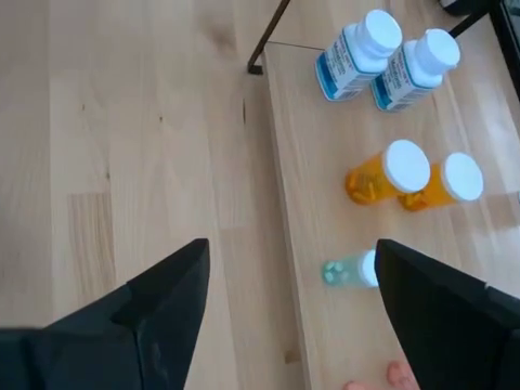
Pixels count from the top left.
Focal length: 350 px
Splitting the image down the middle, would the left piece hold less or more of the white-capped bottle at (x=351, y=63) than the right piece?
=> Less
If this image were projected onto a thin translucent screen, which side of the white-capped bottle at (x=351, y=63) would the round white cap at (x=438, y=53) seem to be on, right or left, to someone standing behind the screen?
=> Left
